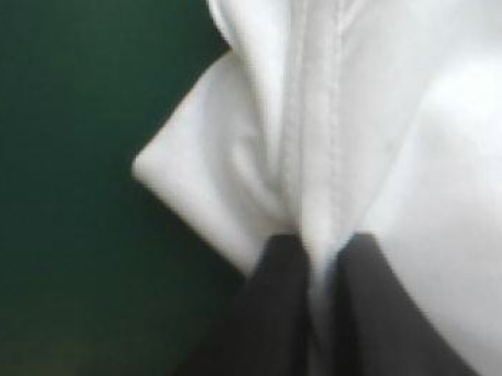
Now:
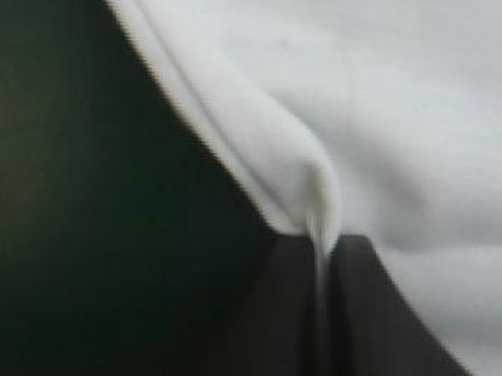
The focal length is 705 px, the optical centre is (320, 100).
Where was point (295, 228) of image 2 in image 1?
moved
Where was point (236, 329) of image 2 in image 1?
on the gripper
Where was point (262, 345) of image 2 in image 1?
on the gripper
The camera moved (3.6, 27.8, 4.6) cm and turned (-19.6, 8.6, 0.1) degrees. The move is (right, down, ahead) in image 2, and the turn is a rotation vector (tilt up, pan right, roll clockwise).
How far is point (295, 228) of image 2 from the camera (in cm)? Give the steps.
Same point in image 1: it moved, so can't triangulate
Depth ≈ 12.0 cm
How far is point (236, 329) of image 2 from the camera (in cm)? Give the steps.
Same point in image 1: it moves with the camera, so can't triangulate
Depth ≈ 8.6 cm
